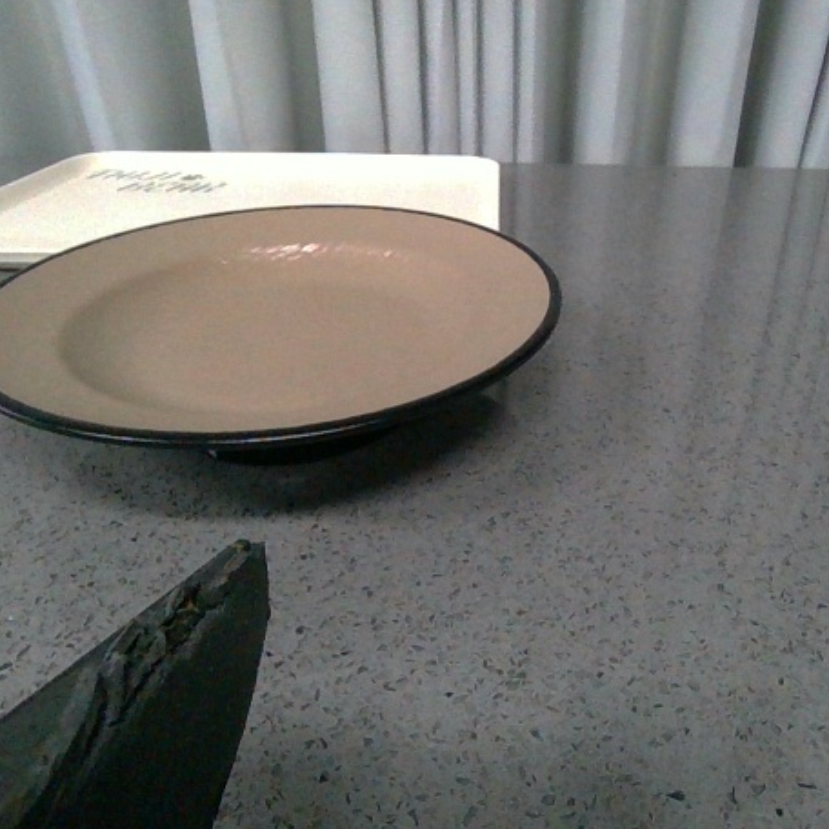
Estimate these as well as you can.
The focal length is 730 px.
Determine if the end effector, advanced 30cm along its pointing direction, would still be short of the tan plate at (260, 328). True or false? false
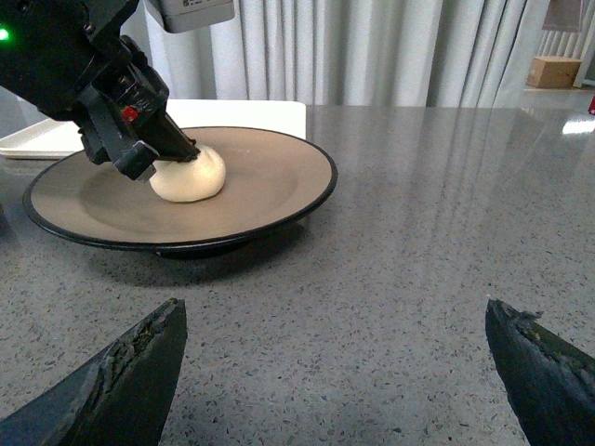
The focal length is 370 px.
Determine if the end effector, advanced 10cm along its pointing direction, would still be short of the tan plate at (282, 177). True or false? true
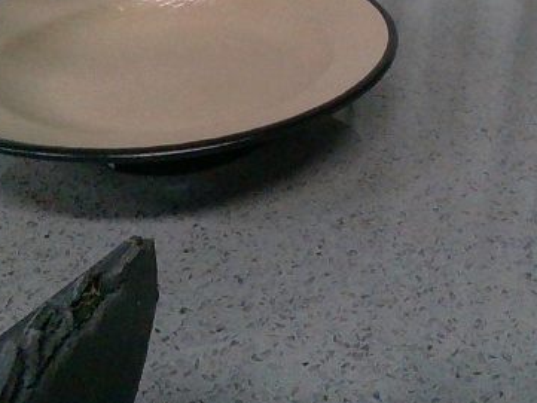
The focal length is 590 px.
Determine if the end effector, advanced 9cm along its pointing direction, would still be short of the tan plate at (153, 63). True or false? true
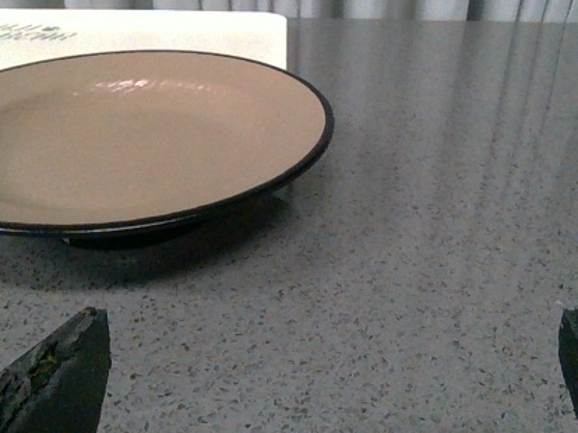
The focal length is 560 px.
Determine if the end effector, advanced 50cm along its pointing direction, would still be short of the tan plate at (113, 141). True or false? false
